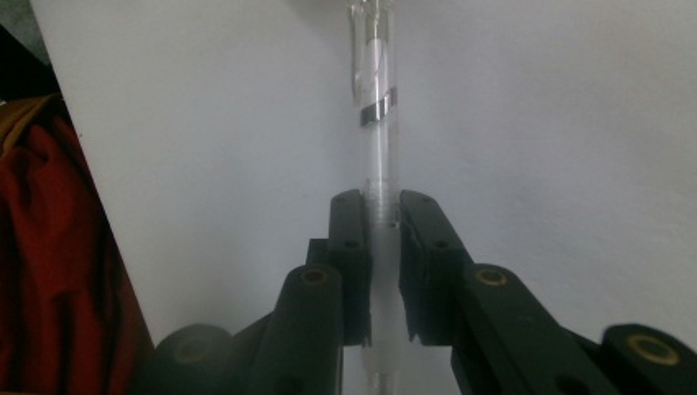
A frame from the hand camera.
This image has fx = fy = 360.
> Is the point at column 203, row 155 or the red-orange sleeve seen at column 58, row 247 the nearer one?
The point at column 203, row 155.
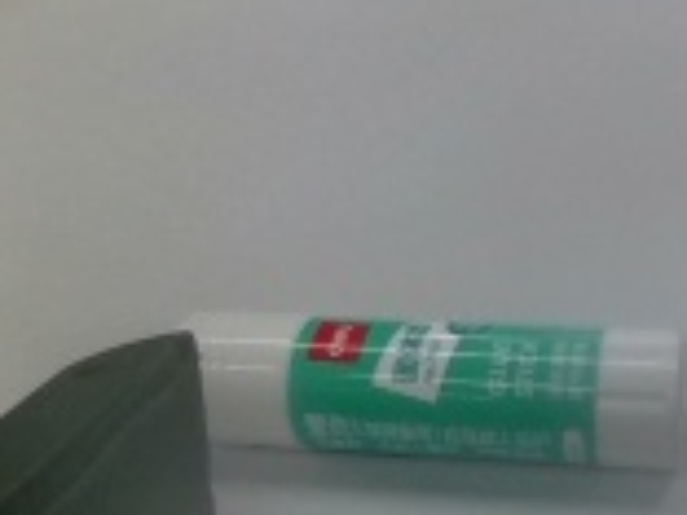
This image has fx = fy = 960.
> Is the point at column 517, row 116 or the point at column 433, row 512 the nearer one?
The point at column 433, row 512.
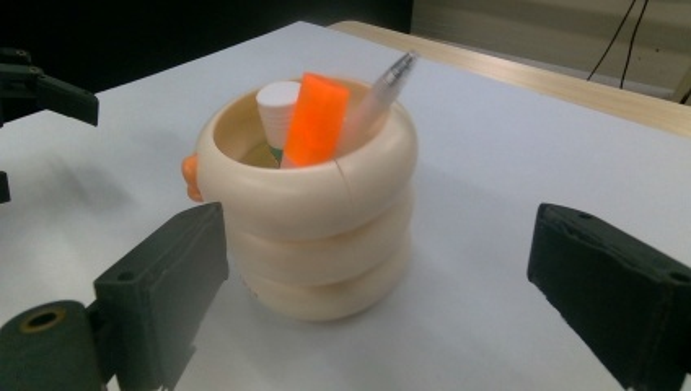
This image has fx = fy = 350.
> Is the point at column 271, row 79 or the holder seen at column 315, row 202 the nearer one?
The holder seen at column 315, row 202.
